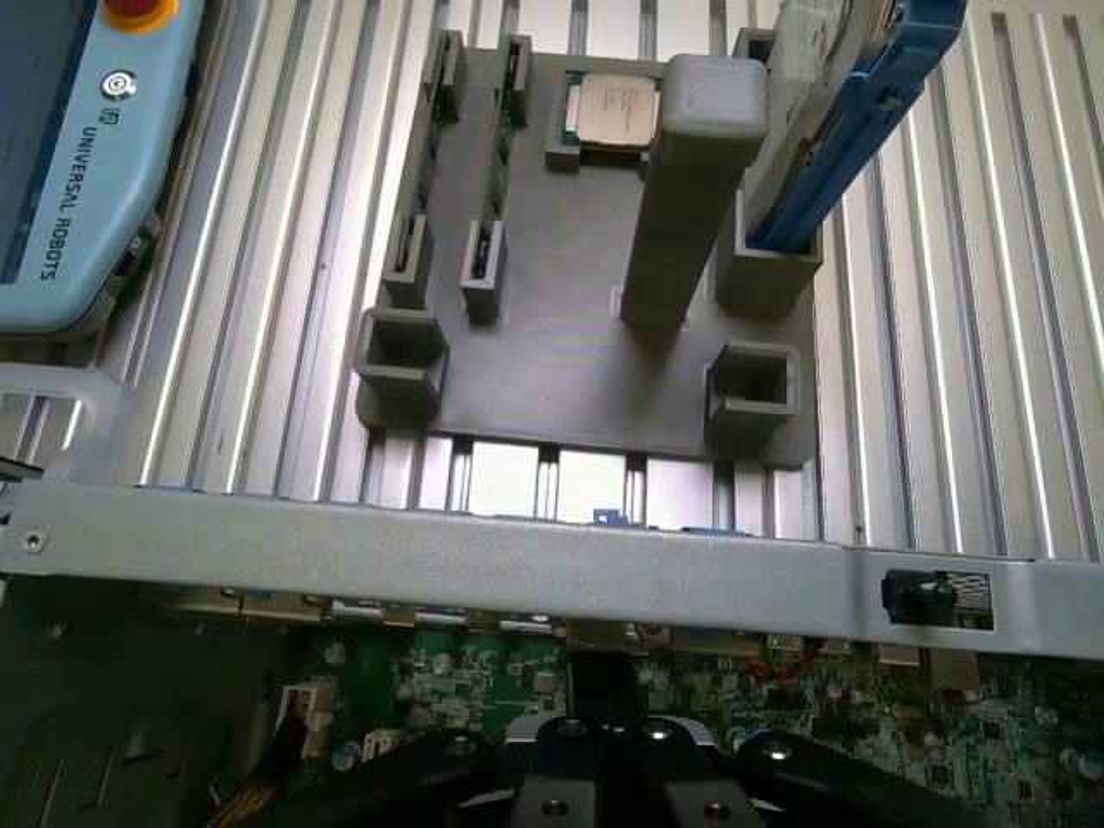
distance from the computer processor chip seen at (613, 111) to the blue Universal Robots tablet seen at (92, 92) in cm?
25.3 centimetres
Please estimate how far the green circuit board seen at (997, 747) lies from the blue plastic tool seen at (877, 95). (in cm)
23.6 centimetres
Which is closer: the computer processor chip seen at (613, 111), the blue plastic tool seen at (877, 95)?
the blue plastic tool
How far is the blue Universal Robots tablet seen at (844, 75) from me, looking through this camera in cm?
21.5 centimetres
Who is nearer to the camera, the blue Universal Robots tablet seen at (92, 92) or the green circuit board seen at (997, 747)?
the green circuit board
